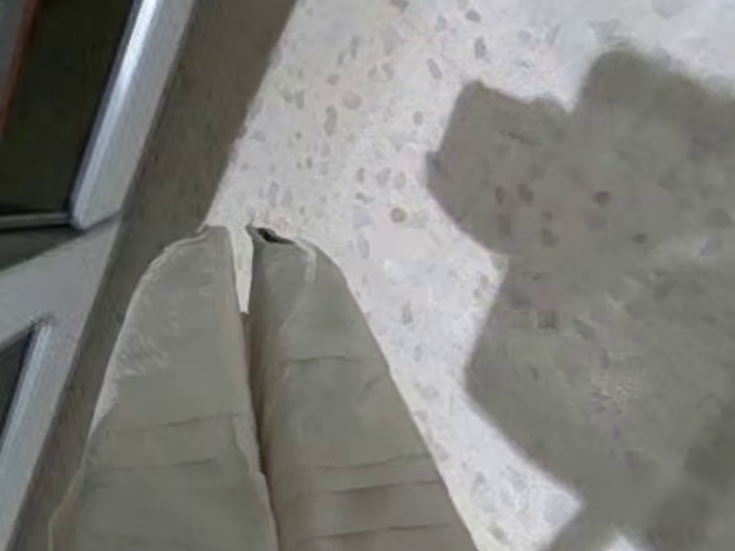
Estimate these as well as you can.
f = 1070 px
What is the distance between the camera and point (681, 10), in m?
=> 0.13 metres.
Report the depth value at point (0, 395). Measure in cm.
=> 19 centimetres.
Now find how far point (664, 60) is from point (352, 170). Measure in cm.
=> 5 centimetres.
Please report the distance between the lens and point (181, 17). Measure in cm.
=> 16 centimetres.
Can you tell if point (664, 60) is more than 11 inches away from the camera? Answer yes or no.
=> No.
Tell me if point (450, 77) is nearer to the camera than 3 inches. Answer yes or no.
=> No.
